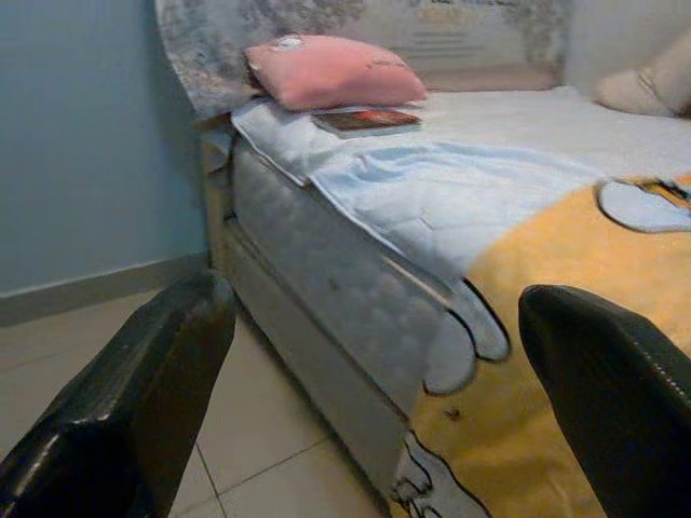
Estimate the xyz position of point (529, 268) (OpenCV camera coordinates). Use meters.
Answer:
(0.200, 0.015, 0.478)

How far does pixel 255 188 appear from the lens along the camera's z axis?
1.006 m

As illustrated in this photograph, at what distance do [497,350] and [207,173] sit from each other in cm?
91.3

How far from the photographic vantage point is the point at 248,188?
3.417 feet

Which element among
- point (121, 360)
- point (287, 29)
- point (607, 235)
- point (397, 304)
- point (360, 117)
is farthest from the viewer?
point (287, 29)

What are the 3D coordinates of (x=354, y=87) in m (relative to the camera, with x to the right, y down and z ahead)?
(0.019, -0.381, 1.003)

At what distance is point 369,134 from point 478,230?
1.233 ft

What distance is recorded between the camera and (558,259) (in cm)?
47.9

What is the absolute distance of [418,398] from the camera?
58.7 centimetres

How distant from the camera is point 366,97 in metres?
1.033

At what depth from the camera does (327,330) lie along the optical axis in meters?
0.819

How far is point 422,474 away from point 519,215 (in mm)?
364

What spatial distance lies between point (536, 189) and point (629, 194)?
11.9 centimetres

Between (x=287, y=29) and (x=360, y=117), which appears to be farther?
(x=287, y=29)

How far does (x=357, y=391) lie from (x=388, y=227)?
306 millimetres

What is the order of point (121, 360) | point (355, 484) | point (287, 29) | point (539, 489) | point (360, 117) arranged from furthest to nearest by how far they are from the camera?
point (287, 29) > point (360, 117) > point (355, 484) > point (539, 489) > point (121, 360)

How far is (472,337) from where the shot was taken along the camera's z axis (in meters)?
0.510

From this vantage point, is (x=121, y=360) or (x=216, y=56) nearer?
(x=121, y=360)

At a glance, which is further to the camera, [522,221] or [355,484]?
[355,484]

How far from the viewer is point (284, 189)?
87.4cm

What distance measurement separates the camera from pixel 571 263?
469mm

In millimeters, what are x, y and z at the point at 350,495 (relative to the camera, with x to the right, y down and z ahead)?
(8, 447, 812)

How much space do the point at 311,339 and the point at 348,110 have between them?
0.520 m
